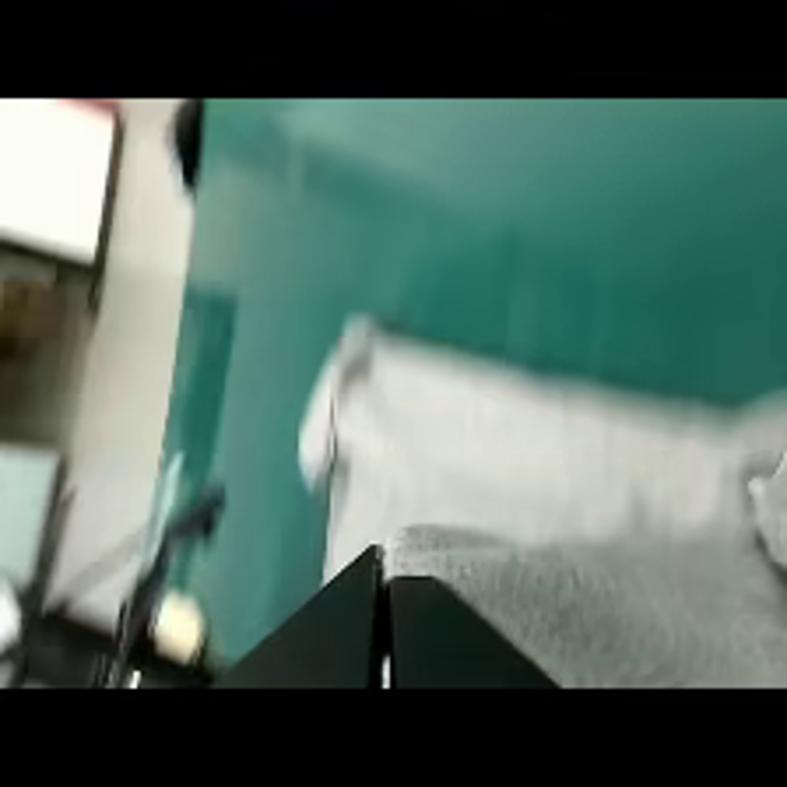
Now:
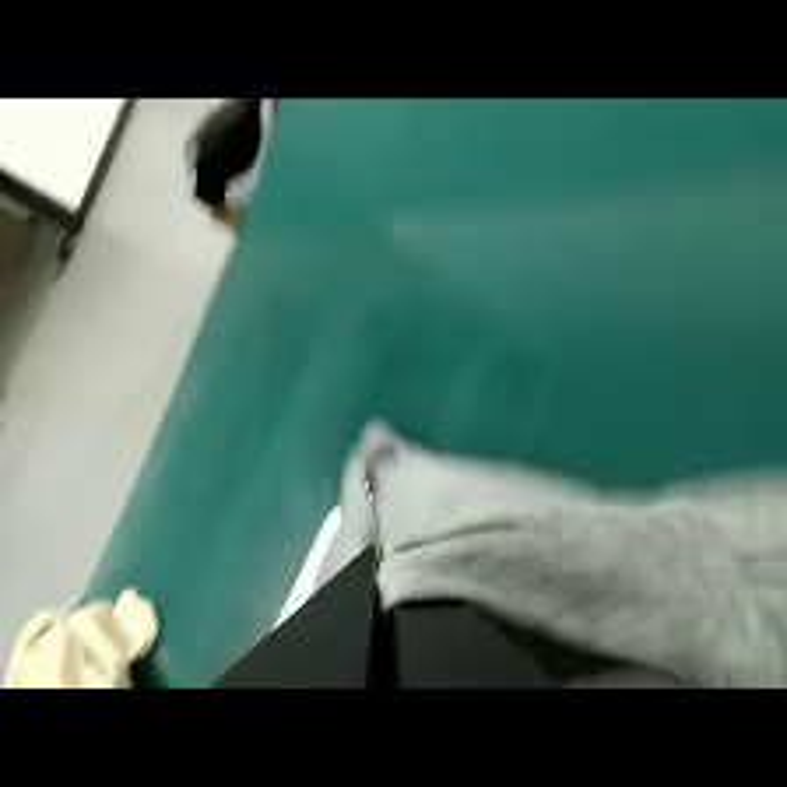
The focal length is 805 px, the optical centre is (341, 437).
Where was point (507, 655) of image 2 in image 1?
on the gripper
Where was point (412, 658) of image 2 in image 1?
on the gripper
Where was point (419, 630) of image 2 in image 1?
on the gripper
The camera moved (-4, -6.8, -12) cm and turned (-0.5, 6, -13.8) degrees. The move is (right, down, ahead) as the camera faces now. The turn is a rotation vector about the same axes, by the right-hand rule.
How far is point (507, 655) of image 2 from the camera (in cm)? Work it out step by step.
In image 1: it moves with the camera, so can't triangulate
Depth by eye ≈ 13.5 cm
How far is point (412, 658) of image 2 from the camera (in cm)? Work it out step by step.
In image 1: it moves with the camera, so can't triangulate
Depth by eye ≈ 14.0 cm
